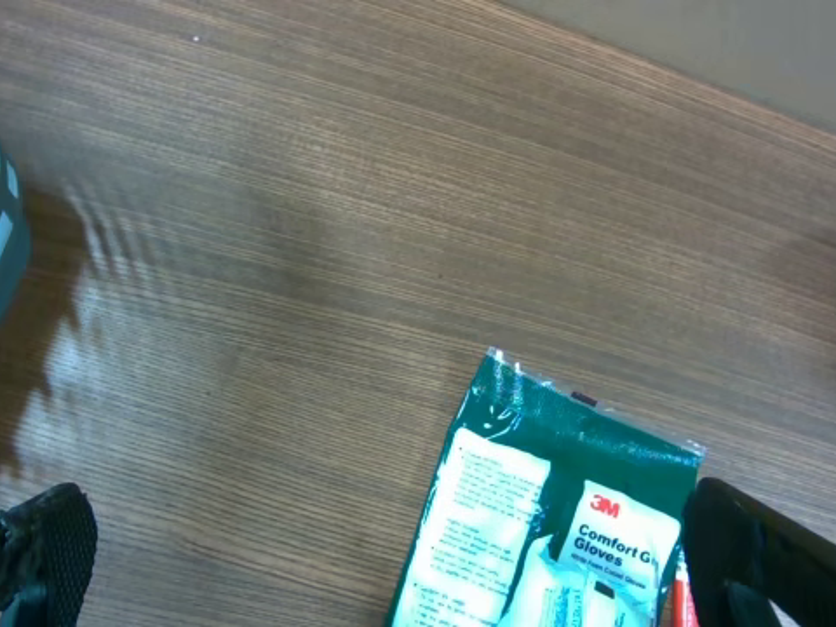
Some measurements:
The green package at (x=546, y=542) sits 217 mm from the gripper's fingertips.
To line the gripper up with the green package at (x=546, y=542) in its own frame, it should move 78 mm right and 153 mm down.
